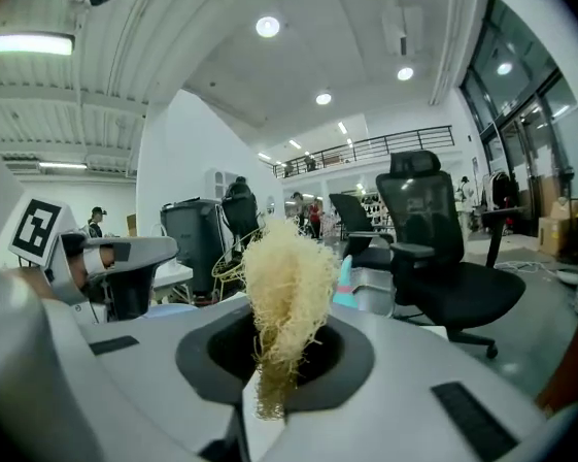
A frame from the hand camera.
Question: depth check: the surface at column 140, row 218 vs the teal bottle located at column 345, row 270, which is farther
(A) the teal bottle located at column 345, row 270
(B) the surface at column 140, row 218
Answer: (B) the surface at column 140, row 218

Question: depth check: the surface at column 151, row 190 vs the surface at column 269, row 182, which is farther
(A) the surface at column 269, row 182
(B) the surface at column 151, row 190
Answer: (A) the surface at column 269, row 182

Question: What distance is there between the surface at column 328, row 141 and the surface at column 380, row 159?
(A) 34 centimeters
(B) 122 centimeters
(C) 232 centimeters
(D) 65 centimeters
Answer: (C) 232 centimeters

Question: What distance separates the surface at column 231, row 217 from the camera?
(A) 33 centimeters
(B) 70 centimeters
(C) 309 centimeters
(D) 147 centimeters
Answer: (D) 147 centimeters

